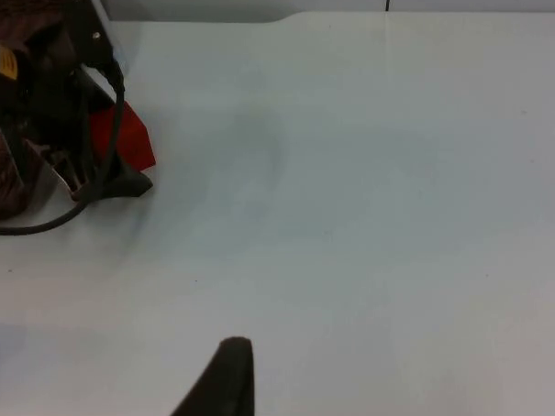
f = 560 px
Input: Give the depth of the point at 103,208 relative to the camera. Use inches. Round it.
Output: 21 inches.
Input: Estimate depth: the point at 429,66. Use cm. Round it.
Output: 66 centimetres, roughly.
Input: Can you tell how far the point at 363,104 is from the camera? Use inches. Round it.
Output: The point at 363,104 sits about 24 inches away.
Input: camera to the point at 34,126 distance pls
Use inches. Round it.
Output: The depth is 17 inches.
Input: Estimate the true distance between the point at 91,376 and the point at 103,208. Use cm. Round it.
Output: Looks like 17 centimetres.
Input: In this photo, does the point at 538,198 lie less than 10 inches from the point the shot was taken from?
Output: No
